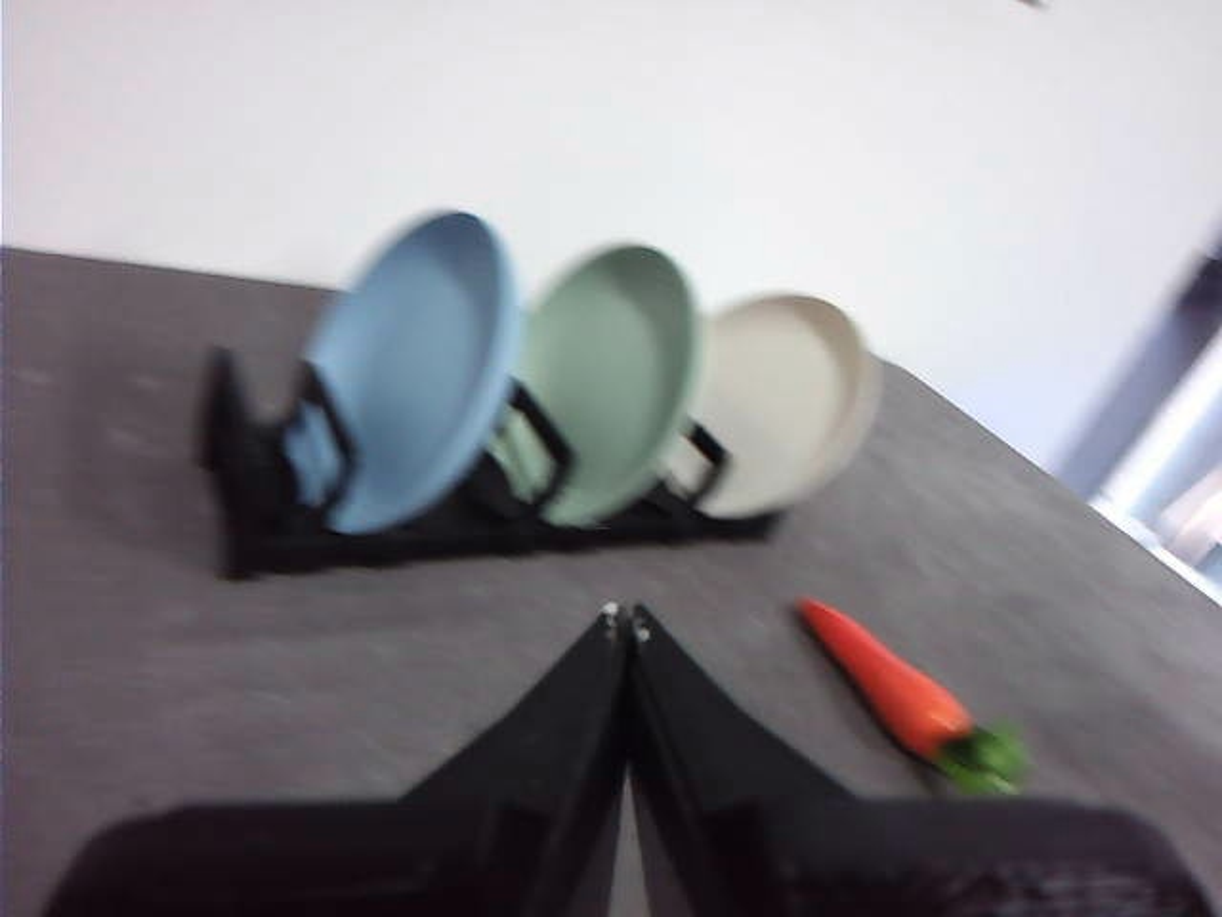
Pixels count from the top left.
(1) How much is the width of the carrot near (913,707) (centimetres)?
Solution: 4.4 centimetres
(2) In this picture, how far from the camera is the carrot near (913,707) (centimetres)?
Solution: 53.5 centimetres
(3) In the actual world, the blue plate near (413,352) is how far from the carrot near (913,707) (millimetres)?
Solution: 378 millimetres
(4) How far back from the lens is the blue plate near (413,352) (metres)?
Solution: 0.536 metres
